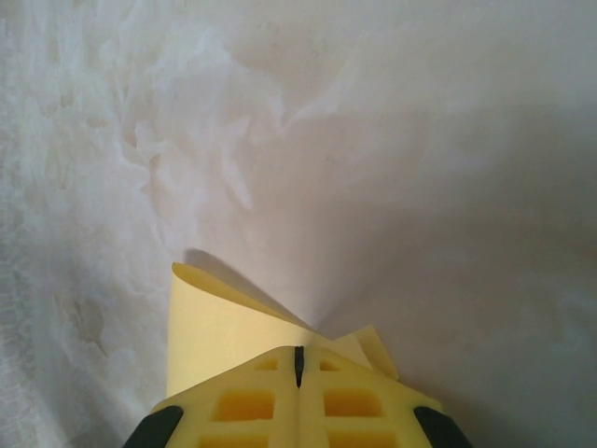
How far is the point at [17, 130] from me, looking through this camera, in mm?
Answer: 255
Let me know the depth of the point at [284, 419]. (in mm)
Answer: 60
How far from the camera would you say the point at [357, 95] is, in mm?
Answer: 80
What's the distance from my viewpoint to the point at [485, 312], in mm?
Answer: 67
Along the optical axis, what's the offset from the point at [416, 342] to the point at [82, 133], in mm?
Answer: 104
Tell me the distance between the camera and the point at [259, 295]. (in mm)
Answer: 106
